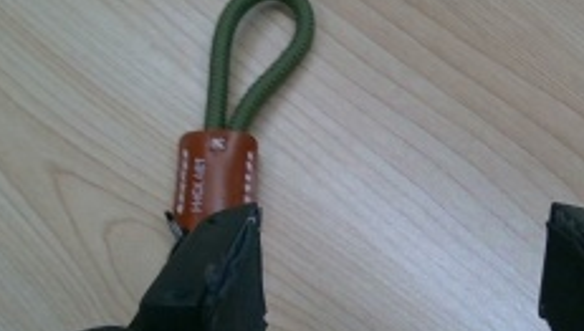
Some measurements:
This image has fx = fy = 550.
Q: how far away is the spot at (165, 99) from the camera in this shot
Roughly is fine. Say it as you would aloud.
A: two hundred four millimetres
Q: I'd like the distance from the camera to the spot at (519, 29). Roughly is fine. Say it as you would aloud.
A: two hundred one millimetres
Q: Find the distance between the spot at (271, 274) and the spot at (365, 56). Roughly is fine. Say it as you would aloud.
A: eighty-six millimetres
